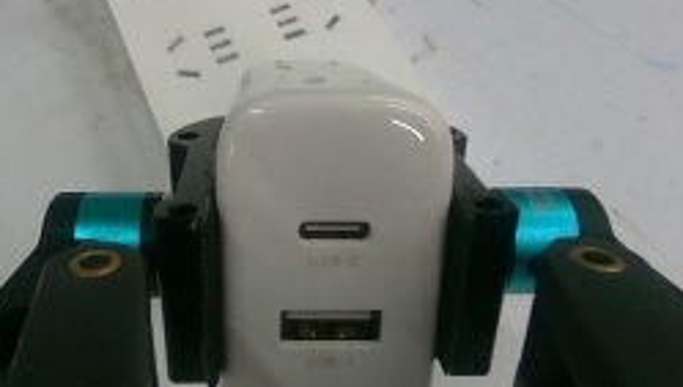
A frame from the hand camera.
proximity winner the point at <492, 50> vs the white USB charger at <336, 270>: The white USB charger at <336, 270>
